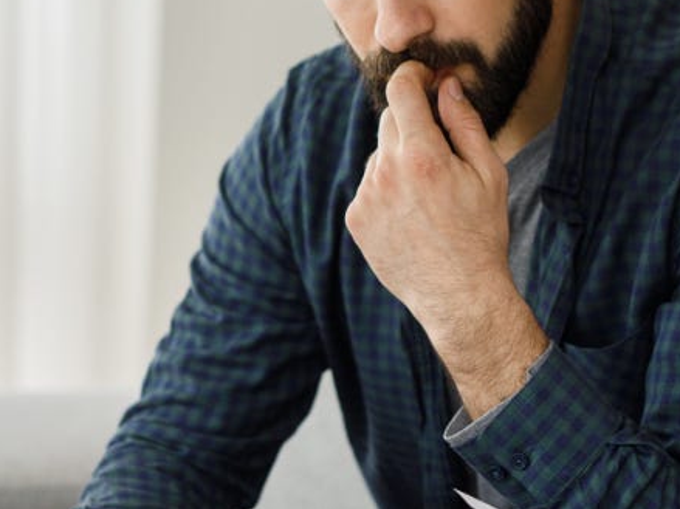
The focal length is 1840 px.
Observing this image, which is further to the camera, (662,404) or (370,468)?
(370,468)

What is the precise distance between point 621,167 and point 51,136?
1855 millimetres

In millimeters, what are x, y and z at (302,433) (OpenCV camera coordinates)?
(-38, 187, 1916)

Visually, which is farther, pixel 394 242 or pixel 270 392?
pixel 270 392

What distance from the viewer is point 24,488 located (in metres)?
1.80

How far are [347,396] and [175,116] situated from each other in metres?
1.70

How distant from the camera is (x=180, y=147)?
10.7 feet

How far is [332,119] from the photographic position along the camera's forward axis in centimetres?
159

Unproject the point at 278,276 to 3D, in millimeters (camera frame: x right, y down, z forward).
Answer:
(-53, 19, 1583)

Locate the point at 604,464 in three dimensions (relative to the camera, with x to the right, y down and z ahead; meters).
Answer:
(0.18, 0.14, 1.23)

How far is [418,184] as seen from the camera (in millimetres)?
1319

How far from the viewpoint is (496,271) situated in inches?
50.7

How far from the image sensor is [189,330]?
159cm

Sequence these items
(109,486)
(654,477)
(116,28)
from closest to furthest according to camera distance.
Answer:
(654,477) → (109,486) → (116,28)

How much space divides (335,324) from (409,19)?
30 centimetres

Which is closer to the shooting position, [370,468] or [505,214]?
[505,214]

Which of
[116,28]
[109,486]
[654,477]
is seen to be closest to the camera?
[654,477]

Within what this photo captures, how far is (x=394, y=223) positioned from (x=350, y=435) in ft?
1.31

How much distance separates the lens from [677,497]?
48.8 inches

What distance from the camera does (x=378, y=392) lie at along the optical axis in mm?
1562

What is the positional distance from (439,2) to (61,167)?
1.83 m

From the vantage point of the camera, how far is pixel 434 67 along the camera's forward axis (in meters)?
1.42

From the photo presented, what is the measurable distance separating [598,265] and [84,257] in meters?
1.88
